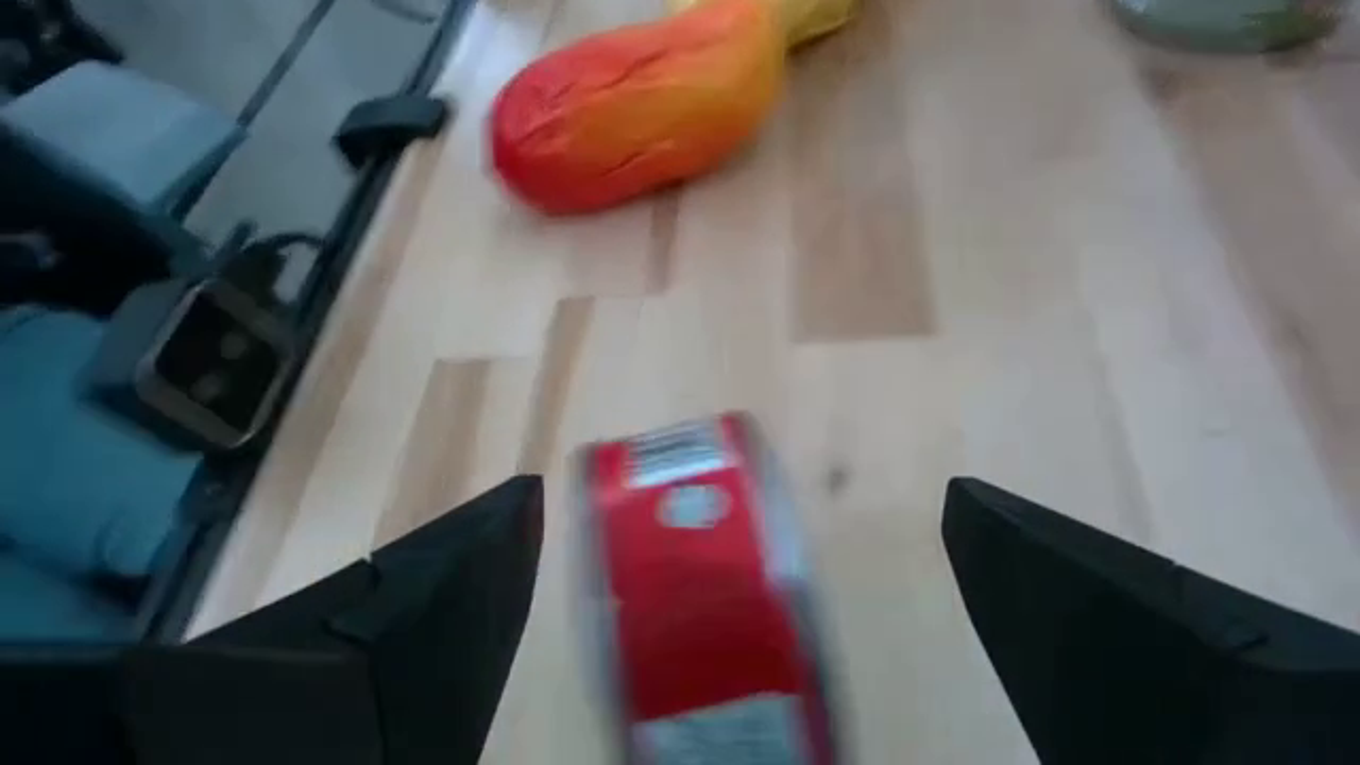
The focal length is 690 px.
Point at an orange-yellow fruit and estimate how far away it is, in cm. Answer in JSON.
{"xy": [634, 107], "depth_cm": 24.8}
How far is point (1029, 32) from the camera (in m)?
0.294
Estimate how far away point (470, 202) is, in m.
0.303
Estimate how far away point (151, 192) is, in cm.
48.6
